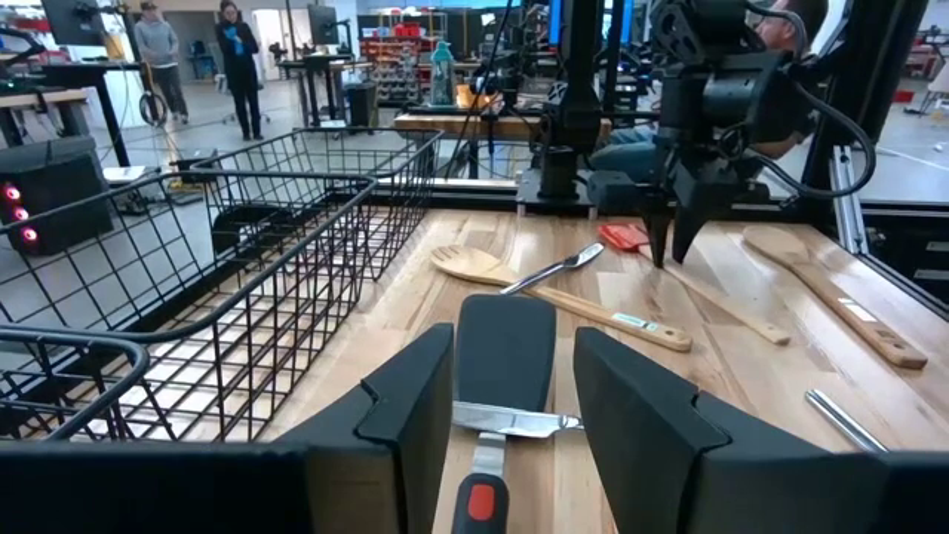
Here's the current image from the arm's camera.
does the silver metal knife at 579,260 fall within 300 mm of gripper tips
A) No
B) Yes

A) No

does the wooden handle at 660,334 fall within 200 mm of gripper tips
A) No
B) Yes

A) No

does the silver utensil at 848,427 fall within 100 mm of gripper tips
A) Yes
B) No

B) No

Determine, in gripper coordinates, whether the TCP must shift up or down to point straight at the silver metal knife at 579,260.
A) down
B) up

A) down

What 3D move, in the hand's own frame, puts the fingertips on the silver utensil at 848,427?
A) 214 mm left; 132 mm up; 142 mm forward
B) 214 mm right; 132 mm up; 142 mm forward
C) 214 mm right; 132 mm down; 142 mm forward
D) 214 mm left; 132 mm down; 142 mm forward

C) 214 mm right; 132 mm down; 142 mm forward

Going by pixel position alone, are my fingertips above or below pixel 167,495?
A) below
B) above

B) above

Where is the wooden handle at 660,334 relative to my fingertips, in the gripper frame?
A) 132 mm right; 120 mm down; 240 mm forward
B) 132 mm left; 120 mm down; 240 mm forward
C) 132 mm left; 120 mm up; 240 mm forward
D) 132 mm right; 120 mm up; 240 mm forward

A) 132 mm right; 120 mm down; 240 mm forward

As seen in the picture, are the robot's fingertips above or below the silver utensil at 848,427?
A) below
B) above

B) above

